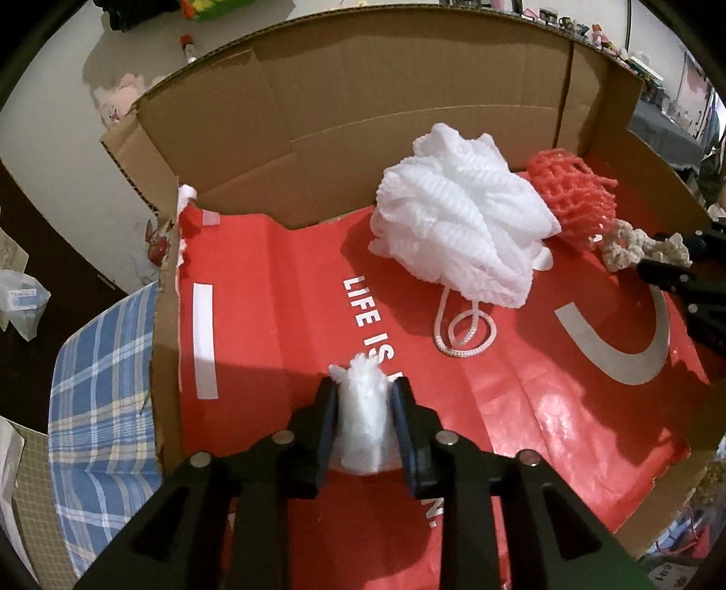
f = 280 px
From the lens, the spot at pixel (491, 166) is about 106 millimeters away.
The spot at pixel (457, 397) sits 125 millimeters from the camera.
The spot at pixel (172, 172) has a depth from the camera of 112 millimeters.
The spot at pixel (481, 256) is at a depth of 101 millimeters.
Along the camera's viewing axis, the spot at pixel (439, 260) is 111 millimeters out.
In this image, the depth of the spot at pixel (534, 243) is roughly 117 millimeters.
The image puts the spot at pixel (192, 273) at a depth of 122 millimeters.
